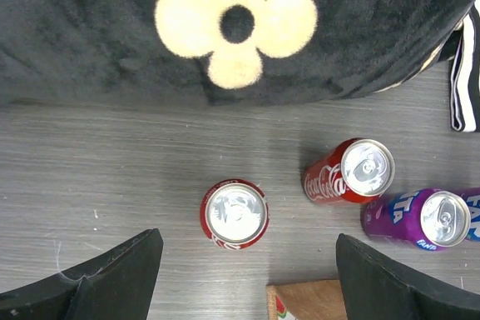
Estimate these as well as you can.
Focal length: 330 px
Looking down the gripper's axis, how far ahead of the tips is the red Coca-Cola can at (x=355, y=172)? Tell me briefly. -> Approximately 13.1 centimeters.
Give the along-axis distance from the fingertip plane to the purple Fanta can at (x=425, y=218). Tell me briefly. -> Still 10.4 centimeters.
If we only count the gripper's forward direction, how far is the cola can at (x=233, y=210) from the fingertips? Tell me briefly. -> About 9.4 centimeters.
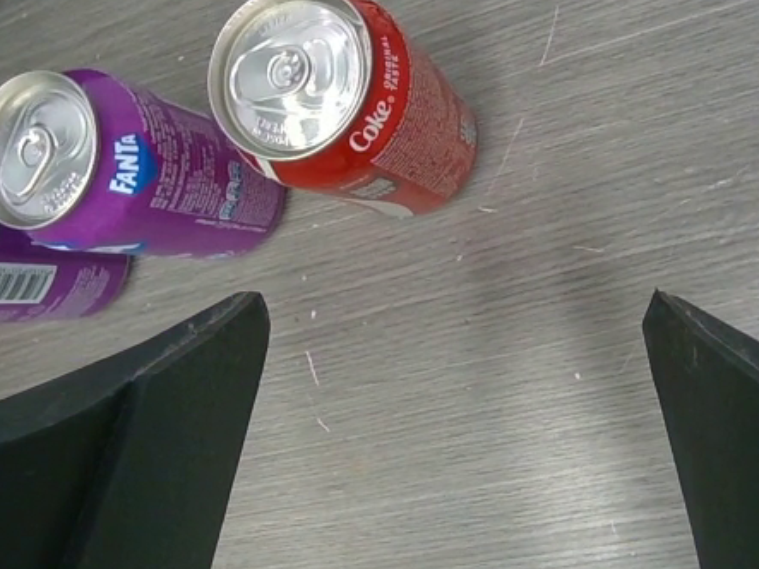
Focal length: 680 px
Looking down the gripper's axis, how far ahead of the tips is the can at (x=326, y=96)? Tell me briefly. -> Approximately 7.4 centimeters.
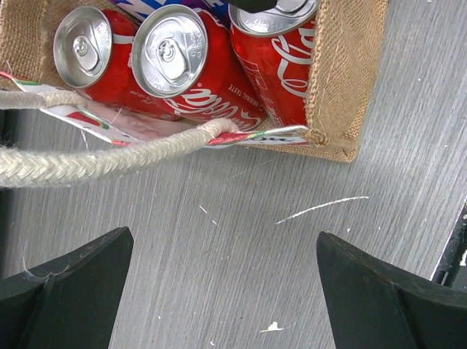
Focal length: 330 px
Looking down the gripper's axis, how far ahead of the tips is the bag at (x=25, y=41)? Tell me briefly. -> Approximately 12.5 centimeters.
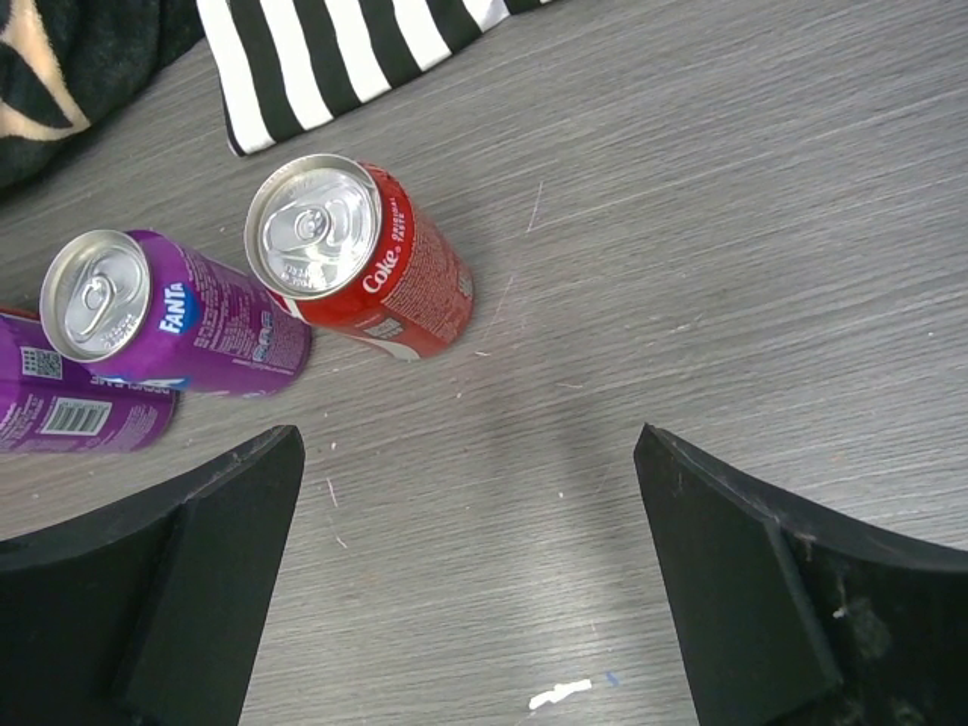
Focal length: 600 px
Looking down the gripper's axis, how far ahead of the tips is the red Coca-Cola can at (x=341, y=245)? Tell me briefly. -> Approximately 8.4 centimeters.
